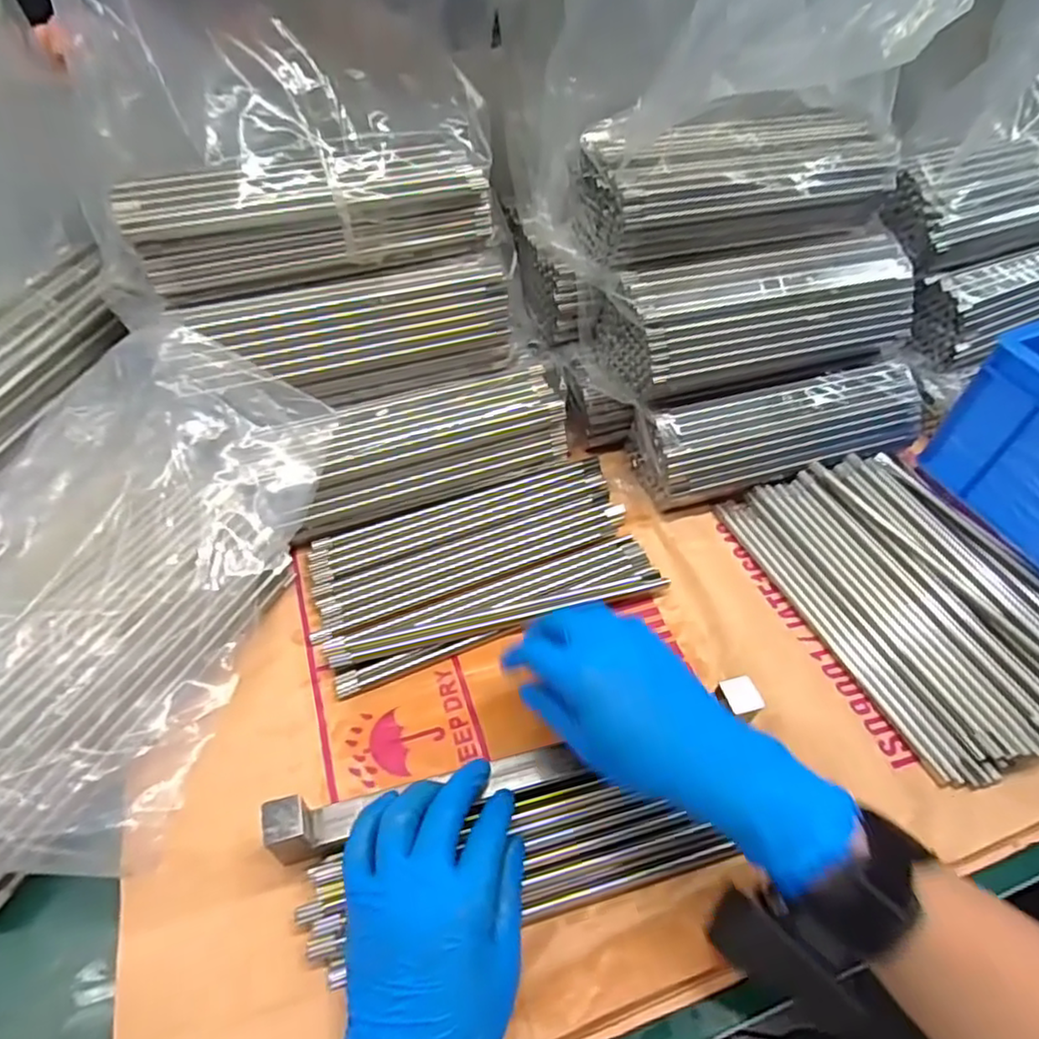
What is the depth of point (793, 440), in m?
0.50
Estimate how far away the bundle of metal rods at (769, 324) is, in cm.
50.8
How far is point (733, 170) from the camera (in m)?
0.45
